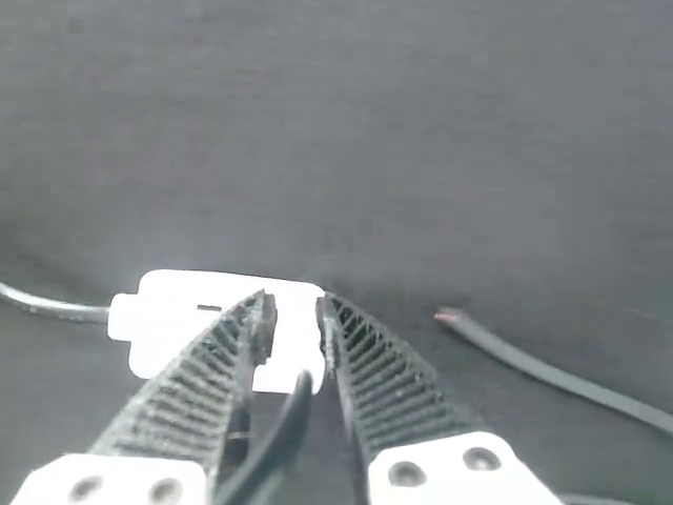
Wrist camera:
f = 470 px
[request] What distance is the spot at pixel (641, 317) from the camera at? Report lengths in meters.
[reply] Approx. 0.160m
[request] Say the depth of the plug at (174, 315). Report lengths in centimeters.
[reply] Approx. 15.1cm
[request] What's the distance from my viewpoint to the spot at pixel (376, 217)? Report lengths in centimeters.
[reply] Approx. 15.5cm
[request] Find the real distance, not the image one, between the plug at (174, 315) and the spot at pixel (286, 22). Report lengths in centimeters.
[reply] Approx. 10.0cm
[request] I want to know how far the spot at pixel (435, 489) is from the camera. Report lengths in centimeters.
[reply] Approx. 7.4cm
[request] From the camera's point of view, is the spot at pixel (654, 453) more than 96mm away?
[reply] Yes
